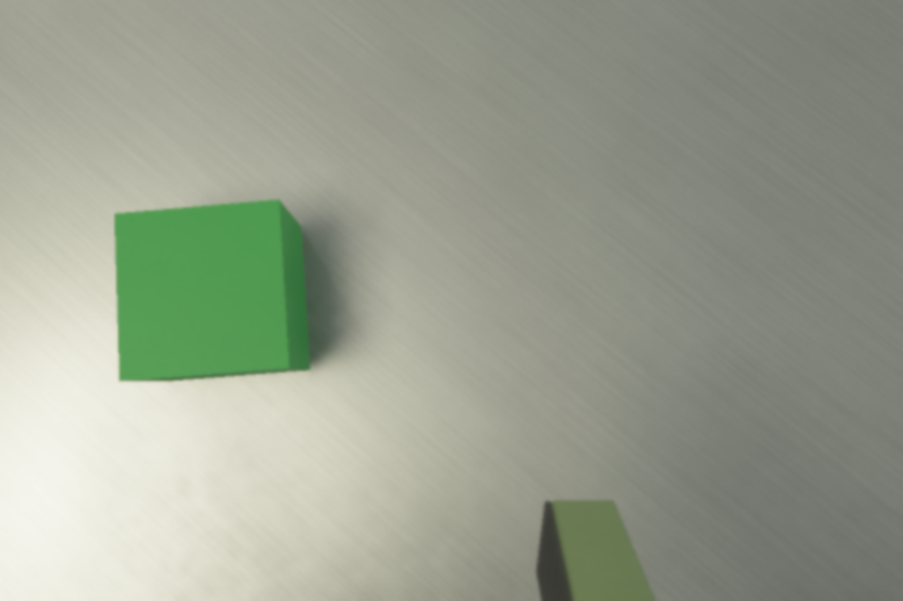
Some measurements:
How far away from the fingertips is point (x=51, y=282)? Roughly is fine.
4 inches
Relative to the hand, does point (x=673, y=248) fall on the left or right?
right
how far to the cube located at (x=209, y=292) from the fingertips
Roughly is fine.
2 inches
